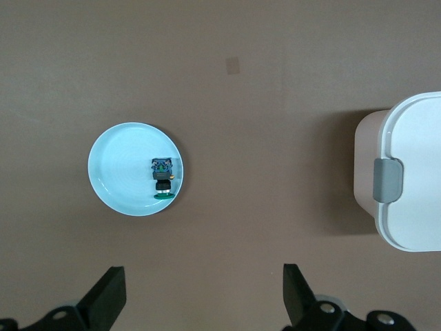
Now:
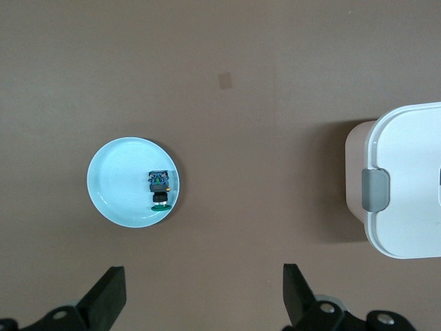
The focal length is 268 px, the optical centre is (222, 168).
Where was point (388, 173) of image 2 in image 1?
[402, 163]
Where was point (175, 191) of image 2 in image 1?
[178, 179]
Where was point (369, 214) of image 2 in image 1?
[380, 205]
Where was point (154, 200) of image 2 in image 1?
[157, 188]
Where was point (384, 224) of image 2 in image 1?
[395, 216]
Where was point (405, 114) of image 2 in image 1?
[421, 102]
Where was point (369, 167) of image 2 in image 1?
[382, 156]
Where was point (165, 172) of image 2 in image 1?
[169, 159]
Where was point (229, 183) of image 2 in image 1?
[234, 172]
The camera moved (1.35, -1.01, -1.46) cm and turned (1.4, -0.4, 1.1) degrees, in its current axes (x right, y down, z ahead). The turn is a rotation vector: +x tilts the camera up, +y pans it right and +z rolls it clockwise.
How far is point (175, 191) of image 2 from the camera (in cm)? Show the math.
Same point in image 1: (178, 179)
Lens distortion: small
Corrected for the turn = (178, 179) rotated by (-1.4, 0.4, -1.1) degrees = (180, 186)
Disparity in x = 180 - 175 = 5 px, too small to triangulate
Depth by eye: about 54.4 cm
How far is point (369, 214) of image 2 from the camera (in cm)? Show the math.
Same point in image 1: (380, 205)
Lens distortion: small
Corrected for the turn = (380, 205) rotated by (-1.4, 0.4, -1.1) degrees = (384, 209)
Disparity in x = 384 - 369 = 15 px
Pixels from centre = 384 - 222 = 162 px
Depth = (focal length * move right - pixels from centre * move ahead) / disparity = (268 * 1.35 - 162 * (-1.46)) / 15 = (361.8 - (-236.52)) / 15 = 598.32 / 15 = 39.9 cm
